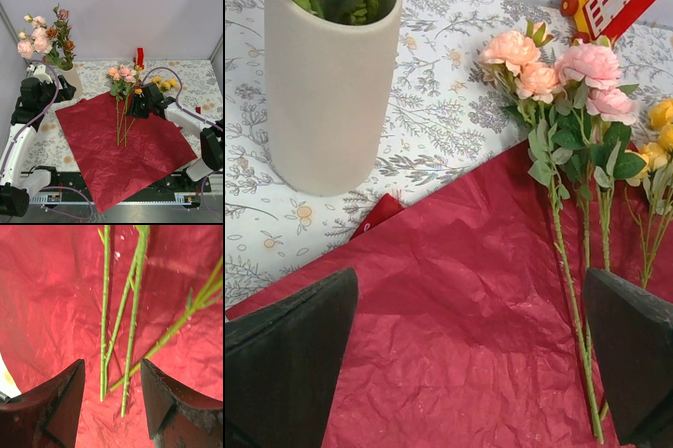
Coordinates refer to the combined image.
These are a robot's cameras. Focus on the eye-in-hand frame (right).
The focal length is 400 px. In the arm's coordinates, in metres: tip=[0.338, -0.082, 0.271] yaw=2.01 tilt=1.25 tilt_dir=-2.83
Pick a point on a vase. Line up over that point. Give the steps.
Vase: pixel (328, 103)
Going straight down, the gripper lands at: (375, 334)
Gap right in the picture ≈ -0.063 m
Gap up in the picture ≈ 0.130 m
Picture right, in the arm's axes = (cos(yaw), sin(yaw)) = (cos(2.01), sin(2.01)) = (-0.425, 0.905)
Picture up, in the arm's axes = (-sin(yaw), cos(yaw)) = (-0.905, -0.425)
Move = gap right · picture right + gap up · picture up = -0.063 · (-0.425, 0.905) + 0.130 · (-0.905, -0.425) = (-0.091, -0.112) m
New position = tip + move = (0.338, -0.082) + (-0.091, -0.112) = (0.247, -0.194) m
Length of the move = √((-0.091)² + (-0.112)²) = 0.144 m
Lined up already (within 0.02 m)? 0.144 ≥ 0.02, so no
